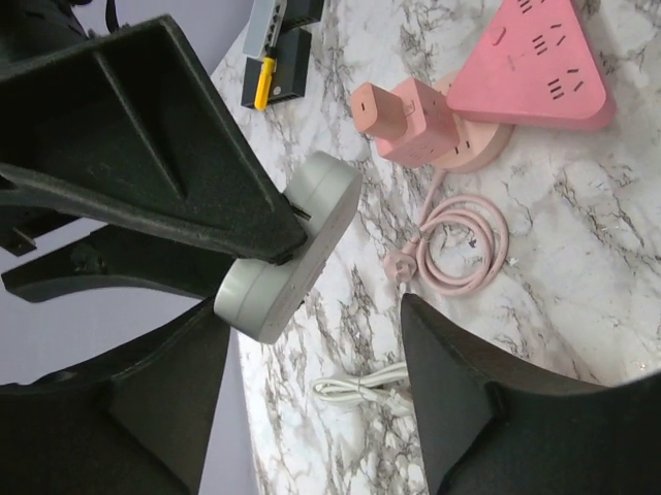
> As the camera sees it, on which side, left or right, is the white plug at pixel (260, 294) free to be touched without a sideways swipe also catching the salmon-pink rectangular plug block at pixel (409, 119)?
Left
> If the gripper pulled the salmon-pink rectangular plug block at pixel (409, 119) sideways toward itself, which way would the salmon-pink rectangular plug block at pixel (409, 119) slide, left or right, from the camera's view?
Left
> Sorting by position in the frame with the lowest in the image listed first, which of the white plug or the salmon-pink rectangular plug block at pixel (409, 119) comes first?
The white plug
